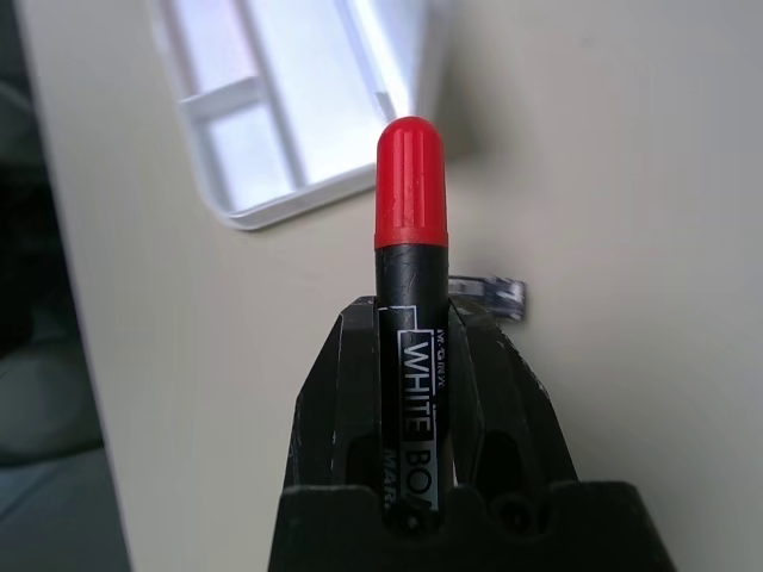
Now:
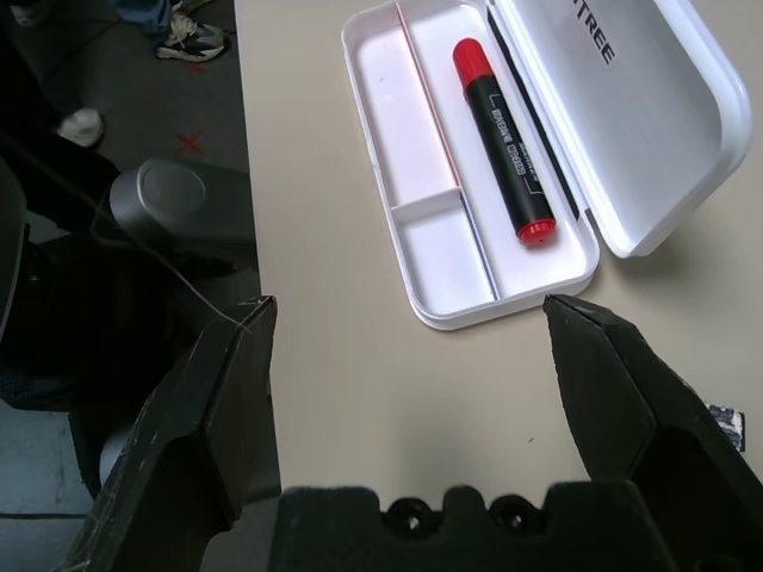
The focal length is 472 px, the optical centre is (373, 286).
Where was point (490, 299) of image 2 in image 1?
[289, 190]
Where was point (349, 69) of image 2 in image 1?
out of view
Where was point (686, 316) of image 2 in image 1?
[477, 197]
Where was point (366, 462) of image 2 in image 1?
[174, 368]
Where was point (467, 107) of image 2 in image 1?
out of view
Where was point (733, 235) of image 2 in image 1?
[524, 114]
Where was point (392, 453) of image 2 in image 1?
[200, 356]
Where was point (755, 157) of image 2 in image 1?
[547, 35]
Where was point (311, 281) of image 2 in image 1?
[109, 188]
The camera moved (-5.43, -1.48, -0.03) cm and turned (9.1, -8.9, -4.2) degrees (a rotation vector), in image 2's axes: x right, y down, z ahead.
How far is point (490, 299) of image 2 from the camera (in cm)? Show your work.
In image 1: (289, 190)
Lens distortion: small
With the camera's turn undone = (289, 190) rotated by (-9.1, 8.9, 4.2) degrees = (368, 264)
Parallax in x = 368 - 490 = -122 px
Pixels from centre = 368 - 373 = -5 px
Depth = (focal length × move right - pixels from centre × move ahead) / parallax = (472 × (-5.43) - (-5) × (-0.03)) / (-122) = (-2562.96 - 0.15) / (-122) = -2563.11 / (-122) = 21.0 cm
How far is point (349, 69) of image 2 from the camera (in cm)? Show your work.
In image 1: out of view, so can't triangulate
Estimated depth ≈ 27.1 cm
